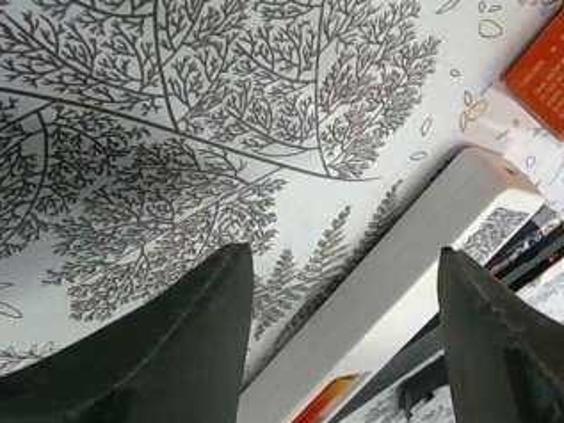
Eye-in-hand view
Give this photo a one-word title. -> Ferns
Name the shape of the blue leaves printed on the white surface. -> The leaves are black, fern-like fronds.
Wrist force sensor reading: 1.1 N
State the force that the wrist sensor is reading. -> The wrist sensor is reading a force of 1.1 N.
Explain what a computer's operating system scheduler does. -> It decides which running program or thread gets to use the processor and when.
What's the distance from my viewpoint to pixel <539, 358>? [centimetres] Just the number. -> 8.3
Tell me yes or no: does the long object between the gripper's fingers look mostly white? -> Yes, the long object between the fingers is mostly white.
